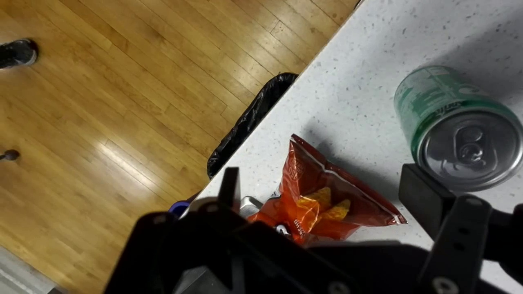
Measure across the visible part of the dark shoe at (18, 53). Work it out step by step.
Actual size ~ 10.1 cm
Edge pixels: (16, 40), (20, 65)
Size in pixels = sqrt((20 - 16)**2 + (65 - 40)**2) = 25 px
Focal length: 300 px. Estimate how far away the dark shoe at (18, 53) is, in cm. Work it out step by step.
Distance = focal length * actual size / size in pixels = 300 * 10.1 / 25 = 121.2 cm
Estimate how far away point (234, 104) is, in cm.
116.4
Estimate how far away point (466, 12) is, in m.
0.220
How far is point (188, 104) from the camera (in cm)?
121.2
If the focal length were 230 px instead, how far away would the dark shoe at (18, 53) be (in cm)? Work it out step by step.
Distance = focal length * actual size / size in pixels = 230 * 10.1 / 25 = 92.9 cm
